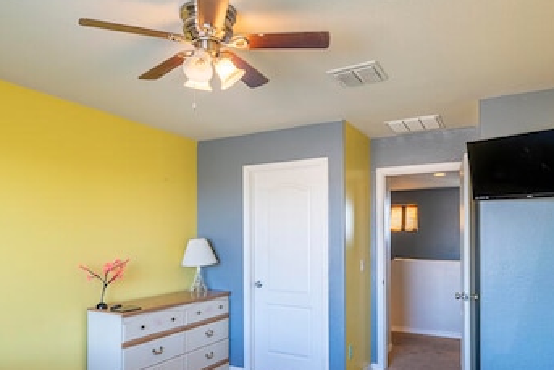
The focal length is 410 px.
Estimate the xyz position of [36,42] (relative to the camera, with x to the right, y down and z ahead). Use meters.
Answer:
(-1.32, -0.76, 2.24)

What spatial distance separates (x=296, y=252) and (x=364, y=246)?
0.78m

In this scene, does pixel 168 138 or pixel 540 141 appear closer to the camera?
pixel 540 141

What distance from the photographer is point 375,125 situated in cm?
406

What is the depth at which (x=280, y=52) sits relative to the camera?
2.48 m

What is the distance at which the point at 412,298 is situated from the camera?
238 inches

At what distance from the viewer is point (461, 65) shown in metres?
2.73

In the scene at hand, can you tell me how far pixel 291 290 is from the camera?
3.95 m

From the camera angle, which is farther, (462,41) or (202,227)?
(202,227)

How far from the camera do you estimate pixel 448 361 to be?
4.64 meters

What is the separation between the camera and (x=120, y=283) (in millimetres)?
3437

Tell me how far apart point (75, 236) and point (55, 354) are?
90cm

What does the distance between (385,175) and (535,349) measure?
84.7 inches

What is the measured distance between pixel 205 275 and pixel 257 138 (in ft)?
5.11

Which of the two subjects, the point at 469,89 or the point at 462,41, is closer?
the point at 462,41

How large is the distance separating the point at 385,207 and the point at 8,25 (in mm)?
3727

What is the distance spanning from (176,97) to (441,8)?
1861mm

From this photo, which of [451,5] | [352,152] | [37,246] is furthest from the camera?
[352,152]

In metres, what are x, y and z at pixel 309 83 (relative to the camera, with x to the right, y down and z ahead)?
(0.20, -0.67, 2.94)

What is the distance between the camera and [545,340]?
9.76ft

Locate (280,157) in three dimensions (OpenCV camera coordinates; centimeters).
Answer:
(1, -24, 411)

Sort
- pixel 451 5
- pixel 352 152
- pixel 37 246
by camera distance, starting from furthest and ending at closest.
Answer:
pixel 352 152, pixel 37 246, pixel 451 5

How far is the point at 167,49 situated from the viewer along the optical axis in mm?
2335
